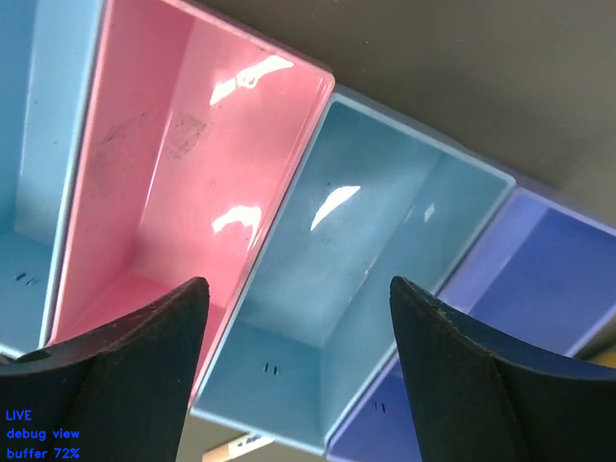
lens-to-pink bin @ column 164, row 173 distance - 21.7 centimetres
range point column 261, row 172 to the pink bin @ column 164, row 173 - 5.7 centimetres
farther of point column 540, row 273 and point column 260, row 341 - Point column 260, row 341
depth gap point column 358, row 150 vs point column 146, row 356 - 11.5 centimetres
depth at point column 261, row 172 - 21.2 centimetres
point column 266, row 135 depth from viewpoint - 20.3 centimetres
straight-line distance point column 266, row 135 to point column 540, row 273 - 16.4 centimetres
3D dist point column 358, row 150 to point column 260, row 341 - 13.6 centimetres
